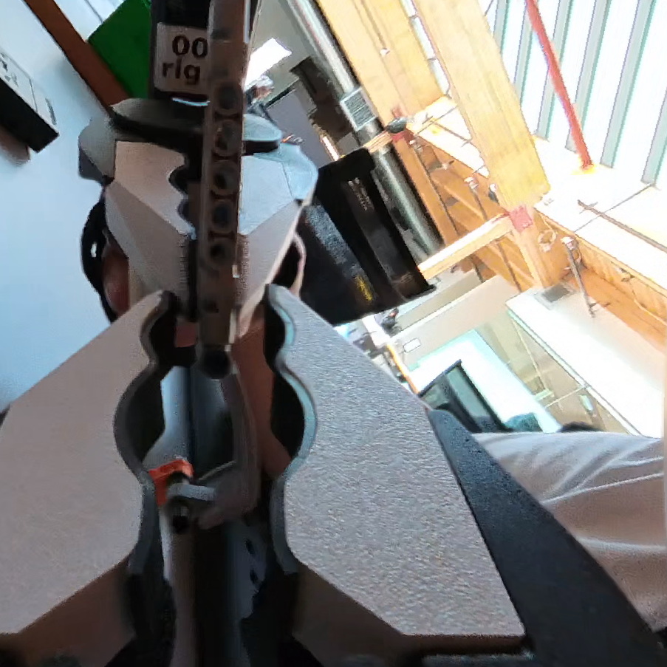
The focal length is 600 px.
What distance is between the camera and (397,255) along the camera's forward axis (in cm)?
128.3

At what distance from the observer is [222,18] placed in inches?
4.97

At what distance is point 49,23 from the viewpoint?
735mm

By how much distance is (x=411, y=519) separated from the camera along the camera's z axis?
7.9cm

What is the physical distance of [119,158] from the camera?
20.0 centimetres

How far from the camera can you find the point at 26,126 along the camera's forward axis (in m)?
0.403

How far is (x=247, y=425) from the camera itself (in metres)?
0.198

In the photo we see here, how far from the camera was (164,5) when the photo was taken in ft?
0.776

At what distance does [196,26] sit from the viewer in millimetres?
245
